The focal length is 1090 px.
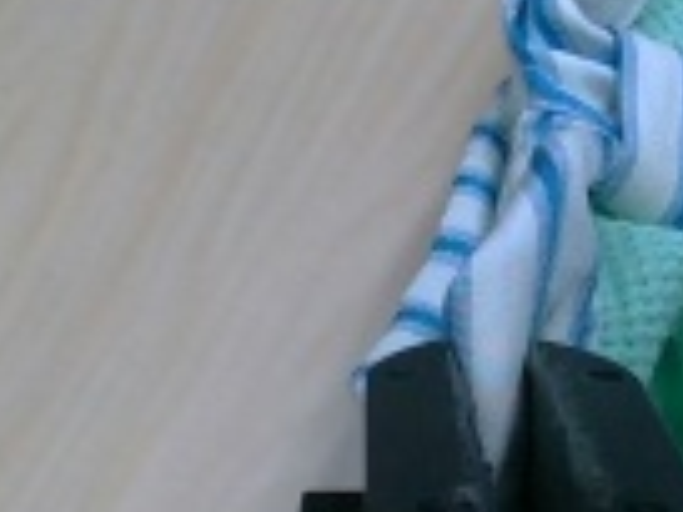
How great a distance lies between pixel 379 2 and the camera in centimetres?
33.1

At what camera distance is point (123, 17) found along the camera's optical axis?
1.147 ft

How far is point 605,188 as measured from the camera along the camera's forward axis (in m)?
0.131

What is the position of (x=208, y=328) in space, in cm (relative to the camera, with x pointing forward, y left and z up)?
(26.2, 3.1, -1.8)

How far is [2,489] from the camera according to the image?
243mm

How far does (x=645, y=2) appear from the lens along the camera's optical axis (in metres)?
0.160

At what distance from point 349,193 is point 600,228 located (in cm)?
16.0

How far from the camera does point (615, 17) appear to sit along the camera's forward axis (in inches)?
6.09

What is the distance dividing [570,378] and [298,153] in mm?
209

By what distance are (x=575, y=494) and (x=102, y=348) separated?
200 millimetres

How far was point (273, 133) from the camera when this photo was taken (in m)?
0.303

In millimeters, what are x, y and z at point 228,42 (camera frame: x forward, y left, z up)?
(333, 33, 62)

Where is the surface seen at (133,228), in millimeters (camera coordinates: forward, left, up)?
(289, 54, 7)

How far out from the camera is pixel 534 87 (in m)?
0.146

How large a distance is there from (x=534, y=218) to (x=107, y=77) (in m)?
0.245

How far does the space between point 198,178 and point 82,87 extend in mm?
59

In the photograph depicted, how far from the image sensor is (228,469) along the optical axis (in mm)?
235
